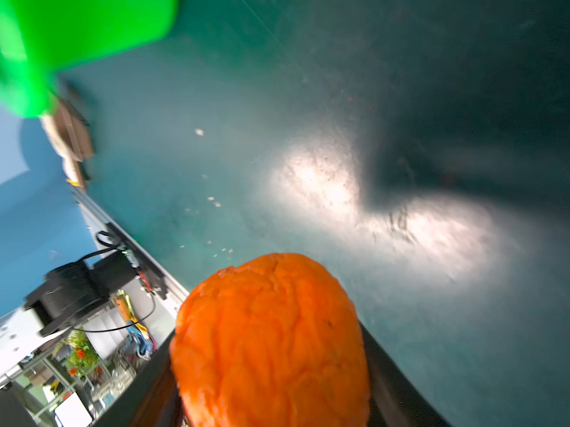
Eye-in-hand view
Input: How far back from the lens is pixel 505,270?
Output: 0.117 metres.
Input: Figure out the depth difference between pixel 148,76 and the closer pixel 302,145
Output: 0.055 metres.
Input: What's the camera's distance to pixel 225,199?
Output: 0.210 metres.
Input: Depth estimate for pixel 495,226, please.
Output: 0.112 metres.
